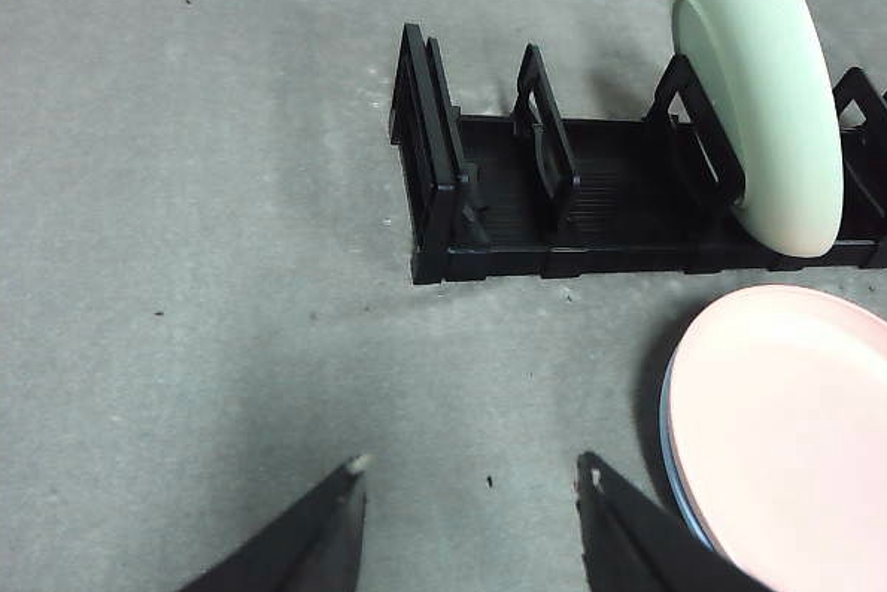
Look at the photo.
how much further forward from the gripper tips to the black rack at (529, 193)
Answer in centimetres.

31.1 centimetres

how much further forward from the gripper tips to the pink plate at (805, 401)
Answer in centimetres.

23.1 centimetres

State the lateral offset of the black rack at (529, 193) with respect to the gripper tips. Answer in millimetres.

right by 34 millimetres

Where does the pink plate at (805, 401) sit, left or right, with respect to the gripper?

right

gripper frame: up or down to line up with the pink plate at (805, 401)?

down

